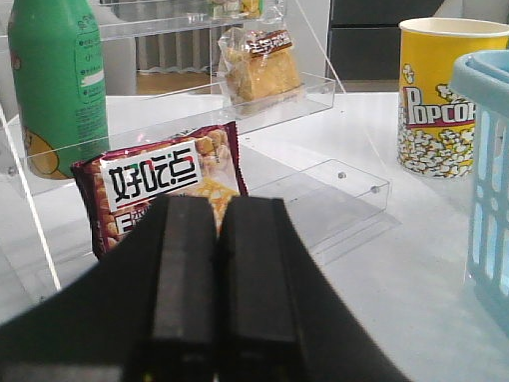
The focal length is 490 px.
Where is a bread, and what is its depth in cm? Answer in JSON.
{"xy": [261, 67], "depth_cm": 49.2}
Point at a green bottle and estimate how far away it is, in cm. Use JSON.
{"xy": [55, 52], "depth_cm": 34.5}
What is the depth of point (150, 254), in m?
0.09
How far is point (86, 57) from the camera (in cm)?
35.8
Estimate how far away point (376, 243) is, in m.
0.47
